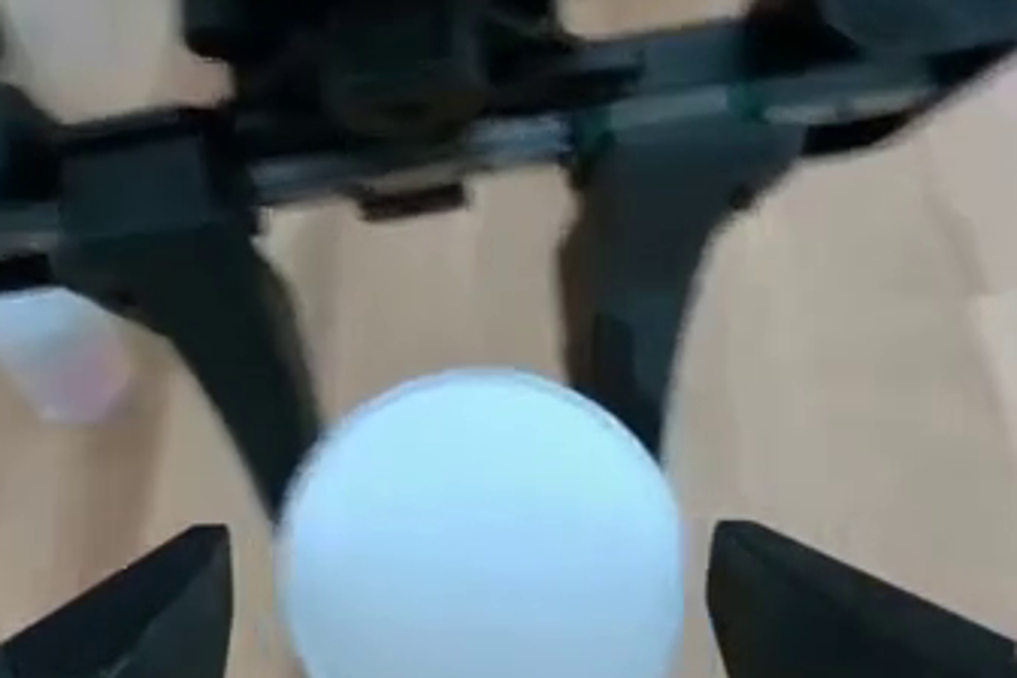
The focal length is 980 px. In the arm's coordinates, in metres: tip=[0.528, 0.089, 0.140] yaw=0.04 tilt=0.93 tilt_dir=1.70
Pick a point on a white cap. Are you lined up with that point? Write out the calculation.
White cap: pixel (479, 570)
Spot straight below the gripper: (468, 560)
Offset right in the picture: about 0.002 m
Offset up in the picture: about -0.002 m
Picture right, in the arm's axes = (cos(yaw), sin(yaw)) = (cos(0.04), sin(0.04)) = (0.999, 0.040)
Picture up, in the arm's axes = (-sin(yaw), cos(yaw)) = (-0.040, 0.999)
Move = offset right * picture right + offset up * picture up = 0.002 * (0.999, 0.040) + (-0.002) * (-0.040, 0.999) = (0.002, -0.002) m
Goal = tip + move = (0.528, 0.089) + (0.002, -0.002) = (0.530, 0.087) m
Distance to move = sqrt(0.002^2 + (-0.002)^2) = 0.003 m
Lined up (within 0.02 m)? 0.003 < 0.02, so yes
